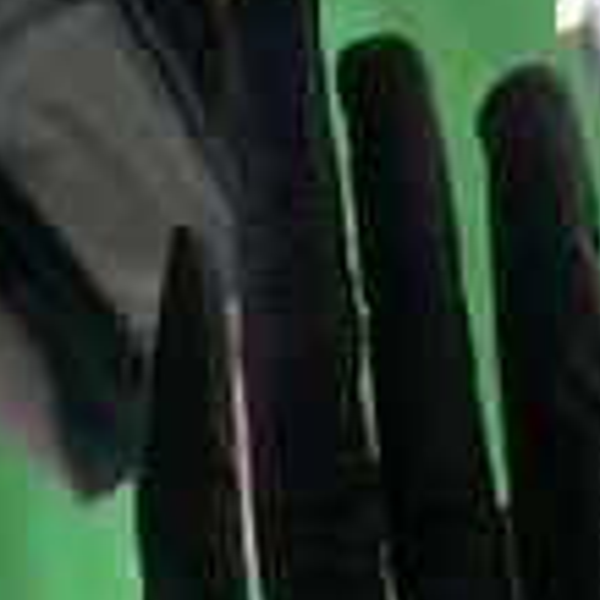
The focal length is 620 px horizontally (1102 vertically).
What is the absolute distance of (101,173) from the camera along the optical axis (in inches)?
31.62

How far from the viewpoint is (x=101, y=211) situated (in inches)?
31.96

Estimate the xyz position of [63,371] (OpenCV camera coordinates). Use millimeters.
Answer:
(-290, 53, 817)

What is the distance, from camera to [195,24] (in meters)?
0.781

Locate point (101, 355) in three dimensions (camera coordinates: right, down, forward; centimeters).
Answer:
(-24.8, 4.2, 83.0)

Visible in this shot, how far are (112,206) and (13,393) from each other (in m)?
0.176

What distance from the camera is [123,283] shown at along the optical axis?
2.725ft

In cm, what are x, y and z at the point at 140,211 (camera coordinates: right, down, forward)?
(-19.5, -5.9, 81.8)

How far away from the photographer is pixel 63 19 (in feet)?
2.513

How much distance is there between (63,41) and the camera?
0.770 meters

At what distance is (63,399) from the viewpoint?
2.690ft

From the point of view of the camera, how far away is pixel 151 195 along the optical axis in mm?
816

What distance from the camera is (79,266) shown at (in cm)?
82.3
